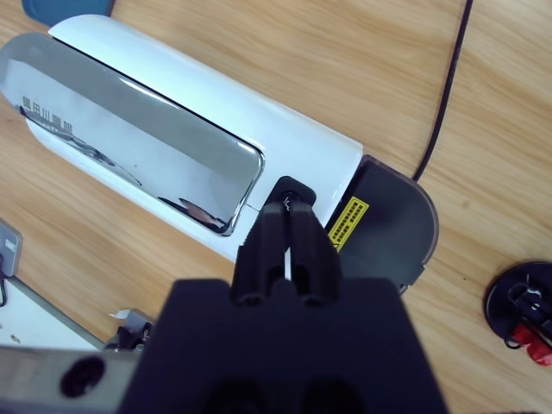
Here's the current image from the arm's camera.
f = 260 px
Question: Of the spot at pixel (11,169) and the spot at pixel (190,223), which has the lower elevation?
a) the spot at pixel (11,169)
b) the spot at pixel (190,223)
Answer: a

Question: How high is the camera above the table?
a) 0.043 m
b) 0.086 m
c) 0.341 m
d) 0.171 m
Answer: c

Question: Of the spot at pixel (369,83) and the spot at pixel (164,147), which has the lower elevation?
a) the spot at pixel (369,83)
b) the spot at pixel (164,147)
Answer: a

